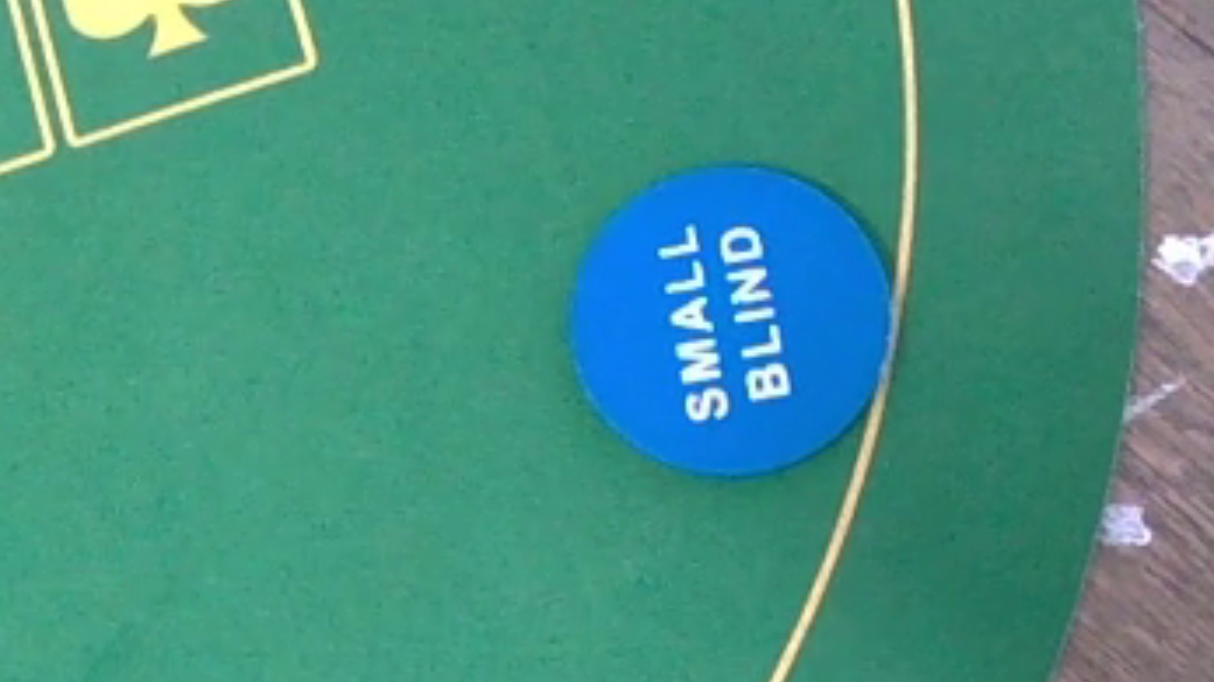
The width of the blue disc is 2in.
